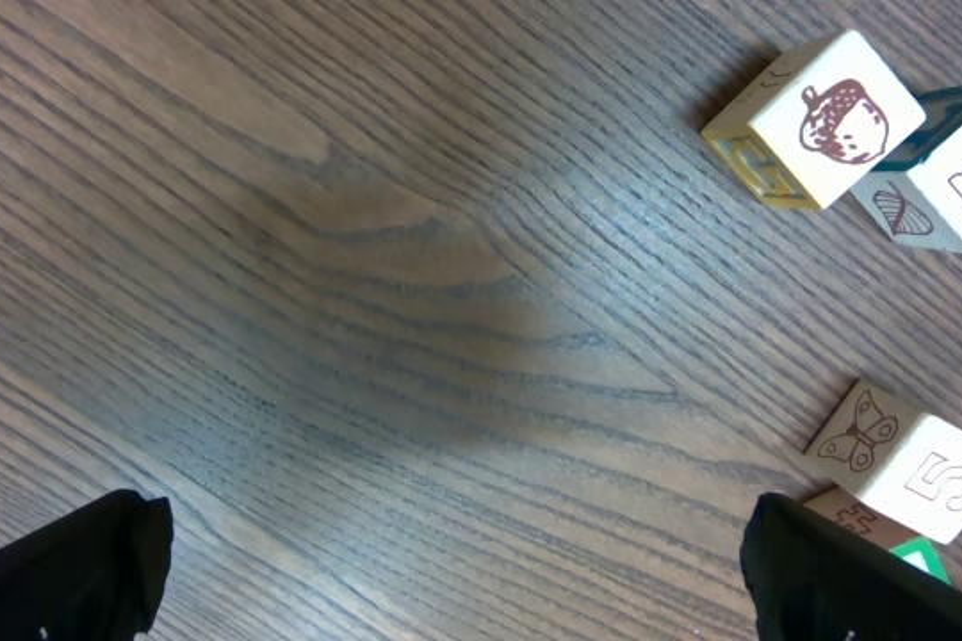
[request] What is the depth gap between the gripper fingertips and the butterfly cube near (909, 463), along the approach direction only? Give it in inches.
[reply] Roughly 2.2 in ahead of the tips.
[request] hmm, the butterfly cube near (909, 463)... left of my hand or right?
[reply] From what I can see, right.
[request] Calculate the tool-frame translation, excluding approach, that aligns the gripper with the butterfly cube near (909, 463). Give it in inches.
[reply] Move 5.2 in right and 1.3 in down.
